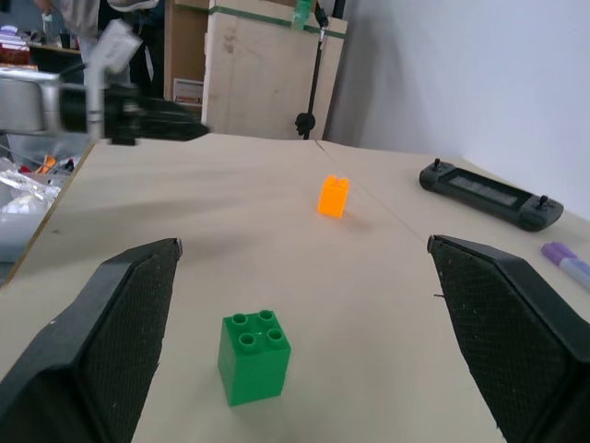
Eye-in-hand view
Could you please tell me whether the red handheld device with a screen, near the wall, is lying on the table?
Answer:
Yes, but it's black, not red.
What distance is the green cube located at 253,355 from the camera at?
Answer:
19.4 cm
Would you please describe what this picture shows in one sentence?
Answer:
A pale tabletop seen between two dark gripper fingers, with a green block in front, an orange block farther back, a black handheld device and a purple-capped pen on the right, and a blurred robot arm on the left.
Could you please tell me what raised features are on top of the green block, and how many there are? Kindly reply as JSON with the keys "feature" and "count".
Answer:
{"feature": "round studs", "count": 4}
